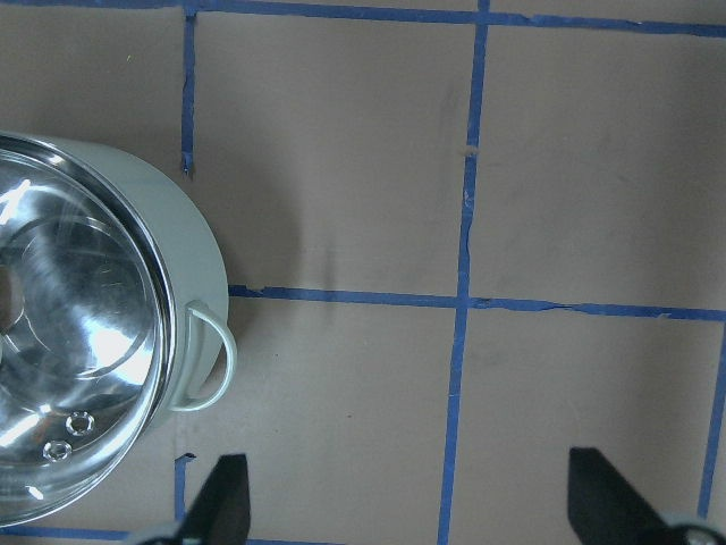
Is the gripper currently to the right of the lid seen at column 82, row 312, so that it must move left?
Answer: yes
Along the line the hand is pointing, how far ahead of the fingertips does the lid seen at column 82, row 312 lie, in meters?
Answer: 0.271 meters along the approach axis.
